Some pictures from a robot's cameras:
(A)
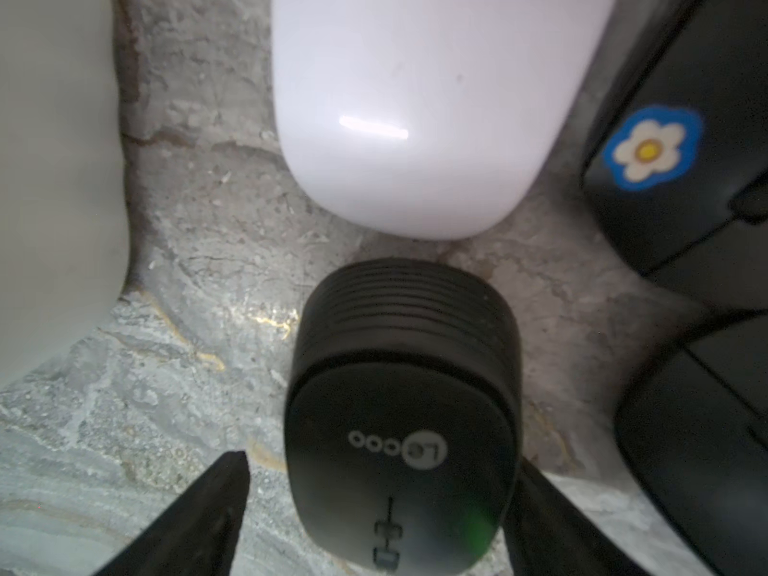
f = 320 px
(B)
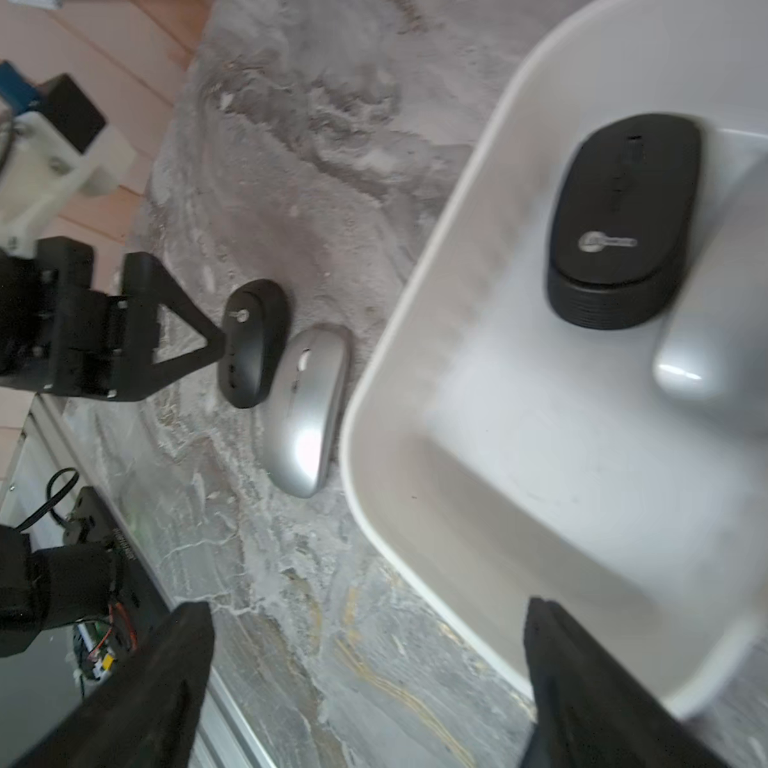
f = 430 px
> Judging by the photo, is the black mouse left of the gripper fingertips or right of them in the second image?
left
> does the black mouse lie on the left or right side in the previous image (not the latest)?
right
